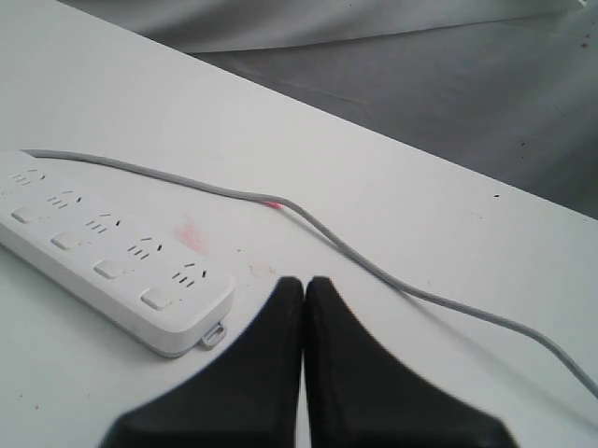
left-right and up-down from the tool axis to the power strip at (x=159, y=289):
left: 0.091 meters, down: 0.086 meters
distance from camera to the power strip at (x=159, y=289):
0.306 meters
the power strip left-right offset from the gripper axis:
left: 0.091 meters
